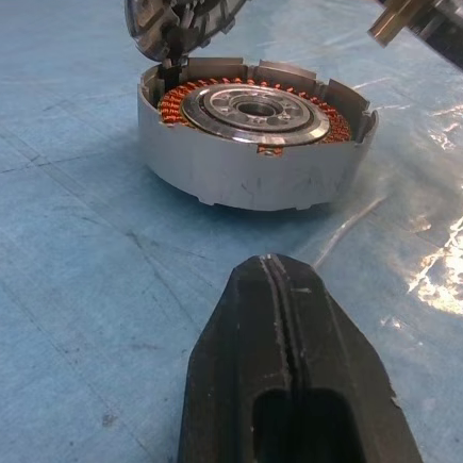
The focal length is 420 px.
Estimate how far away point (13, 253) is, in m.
0.130
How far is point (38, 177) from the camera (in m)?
0.164
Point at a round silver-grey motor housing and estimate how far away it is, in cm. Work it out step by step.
Position in the image: (212, 160)
Endpoints: (138, 123), (368, 147)
Apparent size = √((368 - 138)² + (147 - 123)²) = 231 px
Real size ≈ 8.2 cm
Distance from the camera = focal length · real size / apparent size = 420 · 8.2 / 231 = 14.9 cm
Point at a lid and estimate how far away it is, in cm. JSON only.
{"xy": [171, 22], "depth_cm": 16.6}
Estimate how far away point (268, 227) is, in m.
0.155
